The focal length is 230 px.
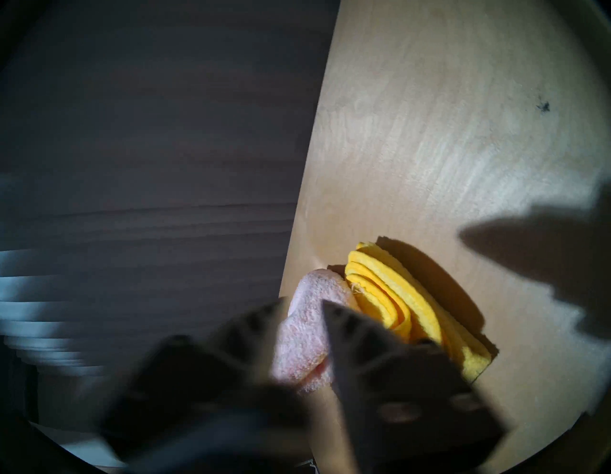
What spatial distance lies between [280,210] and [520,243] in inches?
41.12

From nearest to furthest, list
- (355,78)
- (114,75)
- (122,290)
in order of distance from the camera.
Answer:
(355,78) → (114,75) → (122,290)

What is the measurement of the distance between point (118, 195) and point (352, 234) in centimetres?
95.6

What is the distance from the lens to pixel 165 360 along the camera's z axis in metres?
0.065

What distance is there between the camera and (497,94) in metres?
0.115

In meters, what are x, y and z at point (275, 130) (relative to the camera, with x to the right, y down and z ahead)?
(-0.101, -0.400, 0.872)

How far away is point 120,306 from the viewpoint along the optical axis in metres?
1.196

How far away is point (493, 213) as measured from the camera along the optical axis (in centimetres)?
13.2

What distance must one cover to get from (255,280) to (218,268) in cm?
25.8

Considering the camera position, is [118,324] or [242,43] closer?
[242,43]

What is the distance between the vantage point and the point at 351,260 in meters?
0.214

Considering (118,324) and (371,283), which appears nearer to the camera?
(371,283)

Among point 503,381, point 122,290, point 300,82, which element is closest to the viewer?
point 503,381

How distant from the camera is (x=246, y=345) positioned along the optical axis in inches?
3.08

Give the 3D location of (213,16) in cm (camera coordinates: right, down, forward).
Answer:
(-25.7, -63.8, 55.5)

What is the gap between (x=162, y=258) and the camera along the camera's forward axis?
1083 millimetres

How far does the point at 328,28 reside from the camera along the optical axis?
679 millimetres

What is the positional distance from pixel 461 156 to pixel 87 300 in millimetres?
1647

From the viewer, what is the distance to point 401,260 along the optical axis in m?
0.214

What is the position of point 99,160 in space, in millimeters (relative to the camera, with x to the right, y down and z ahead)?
(-721, -264, 711)

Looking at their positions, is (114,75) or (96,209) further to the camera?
(96,209)

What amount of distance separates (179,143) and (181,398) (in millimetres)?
913

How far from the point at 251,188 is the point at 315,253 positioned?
69.7 cm
